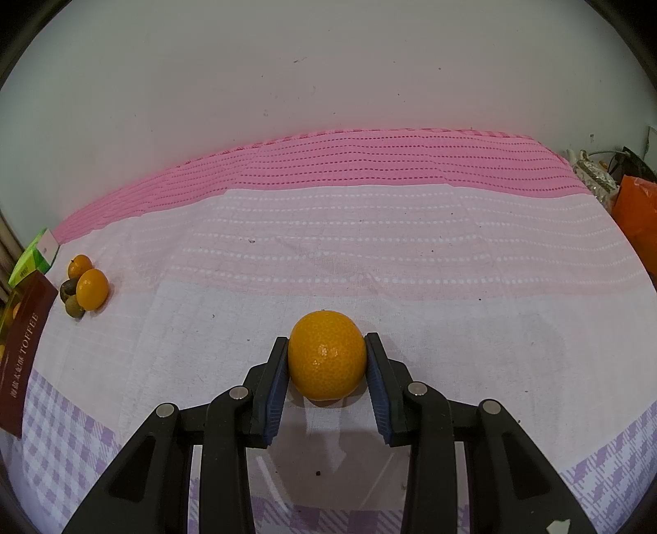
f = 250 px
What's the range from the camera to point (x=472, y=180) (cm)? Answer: 21.9 cm
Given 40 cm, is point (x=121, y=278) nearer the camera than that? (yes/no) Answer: yes
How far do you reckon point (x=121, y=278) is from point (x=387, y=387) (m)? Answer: 0.250 m
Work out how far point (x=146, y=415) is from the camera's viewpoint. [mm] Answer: 97 mm
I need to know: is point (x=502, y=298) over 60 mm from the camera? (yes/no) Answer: yes
